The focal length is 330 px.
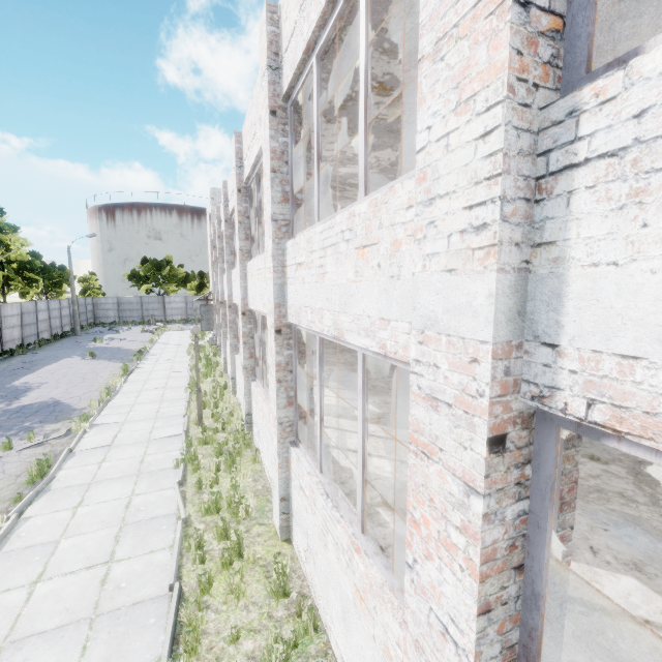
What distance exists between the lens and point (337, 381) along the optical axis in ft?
40.8

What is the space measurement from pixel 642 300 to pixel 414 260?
106 cm

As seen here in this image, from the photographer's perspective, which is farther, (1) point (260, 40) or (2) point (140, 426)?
(2) point (140, 426)

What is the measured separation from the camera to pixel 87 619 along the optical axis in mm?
4711

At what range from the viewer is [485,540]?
5.26 feet

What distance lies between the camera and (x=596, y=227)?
1.24m

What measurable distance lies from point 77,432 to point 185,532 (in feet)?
23.3

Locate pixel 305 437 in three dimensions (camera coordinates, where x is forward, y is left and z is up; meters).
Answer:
(6.12, 0.47, -1.96)

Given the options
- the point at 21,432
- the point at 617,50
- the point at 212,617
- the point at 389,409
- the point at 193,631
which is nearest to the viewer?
the point at 617,50

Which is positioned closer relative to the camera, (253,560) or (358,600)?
(358,600)

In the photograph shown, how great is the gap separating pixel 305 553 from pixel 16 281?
3724 cm

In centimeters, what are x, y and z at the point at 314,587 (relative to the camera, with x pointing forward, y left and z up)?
(491, 24, -379)

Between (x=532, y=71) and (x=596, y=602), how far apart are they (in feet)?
16.7

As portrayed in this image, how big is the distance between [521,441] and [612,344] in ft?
2.10

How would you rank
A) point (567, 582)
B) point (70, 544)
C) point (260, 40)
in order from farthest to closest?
point (70, 544) > point (260, 40) > point (567, 582)

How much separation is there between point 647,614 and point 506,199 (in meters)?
4.89

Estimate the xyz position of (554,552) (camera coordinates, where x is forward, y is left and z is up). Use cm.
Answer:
(183, -124, -122)

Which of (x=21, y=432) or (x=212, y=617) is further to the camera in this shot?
(x=21, y=432)

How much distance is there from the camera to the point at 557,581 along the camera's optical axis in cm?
187

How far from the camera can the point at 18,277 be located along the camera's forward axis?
2873cm

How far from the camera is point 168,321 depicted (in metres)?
45.0

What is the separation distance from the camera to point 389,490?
18.6 feet

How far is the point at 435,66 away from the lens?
1.71 metres
